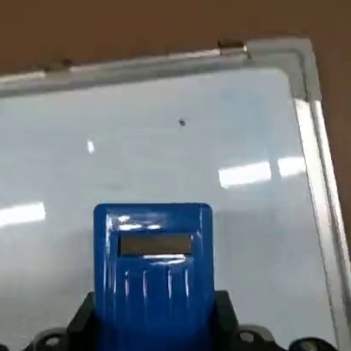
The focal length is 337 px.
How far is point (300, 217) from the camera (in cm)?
20.0
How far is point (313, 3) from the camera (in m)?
0.233
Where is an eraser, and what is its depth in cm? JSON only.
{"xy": [152, 296], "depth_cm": 12.7}
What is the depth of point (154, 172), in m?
0.206
